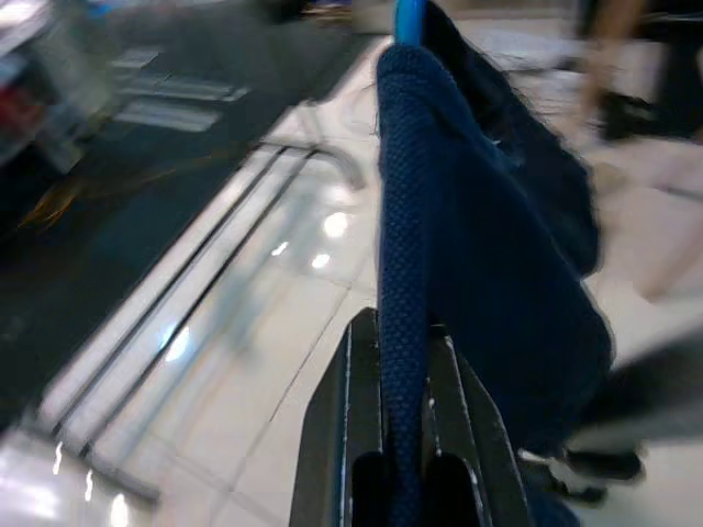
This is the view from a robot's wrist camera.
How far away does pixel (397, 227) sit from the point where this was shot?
7.7 cm
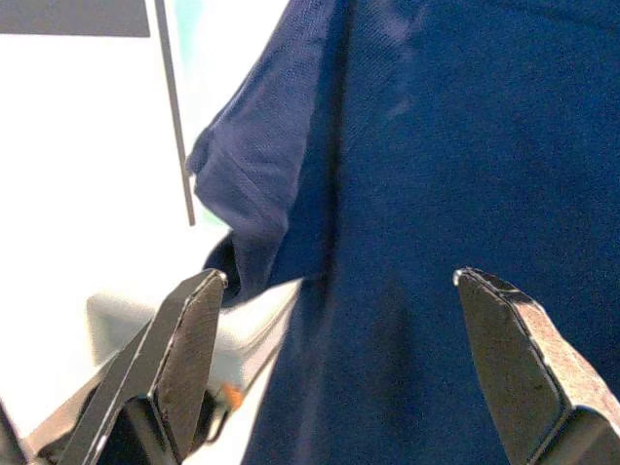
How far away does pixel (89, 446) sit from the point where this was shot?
6.2 cm
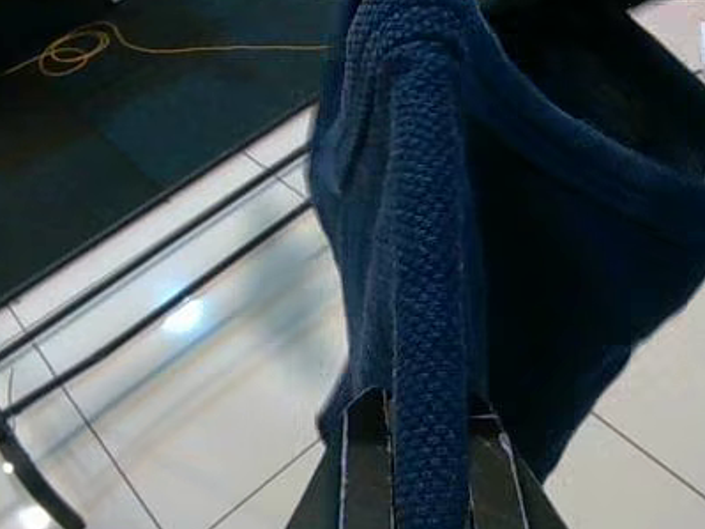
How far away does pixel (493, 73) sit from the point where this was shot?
11.0 cm
